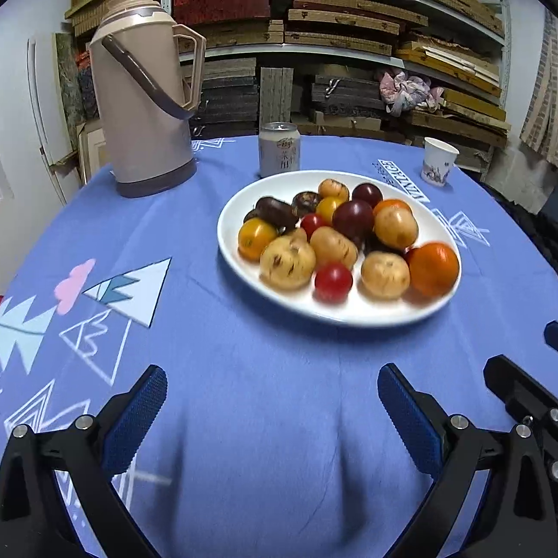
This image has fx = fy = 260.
> What does the small red fruit at (333, 282) measure across? Roughly is fine.
0.03 meters
> distance from camera to the paper cup at (439, 161)? Roughly is fine.
0.38 meters
> Which sits further from the lens, the small red fruit at (333, 282) or the tall beige thermos jug at (143, 107)?
The tall beige thermos jug
